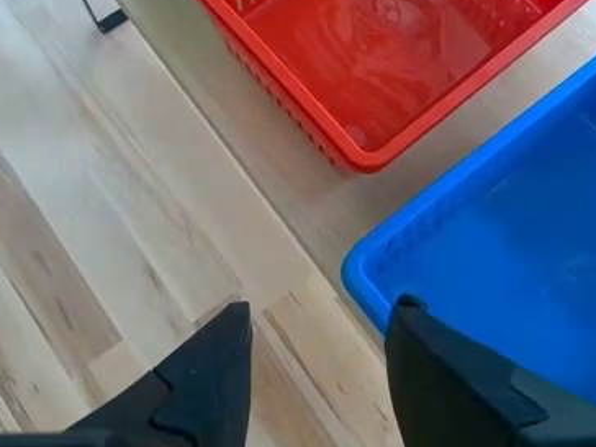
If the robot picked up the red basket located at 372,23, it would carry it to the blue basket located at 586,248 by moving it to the right in the frame.
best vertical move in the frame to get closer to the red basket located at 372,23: up
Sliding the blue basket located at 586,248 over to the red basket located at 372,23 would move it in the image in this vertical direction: up.
